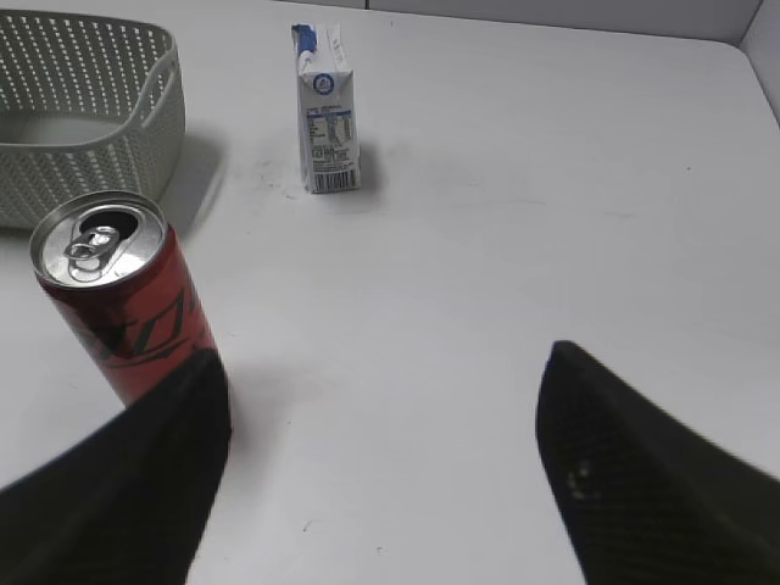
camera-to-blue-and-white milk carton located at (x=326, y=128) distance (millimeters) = 437
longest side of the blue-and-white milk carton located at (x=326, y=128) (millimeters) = 124
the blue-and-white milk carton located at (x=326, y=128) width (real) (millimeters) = 40
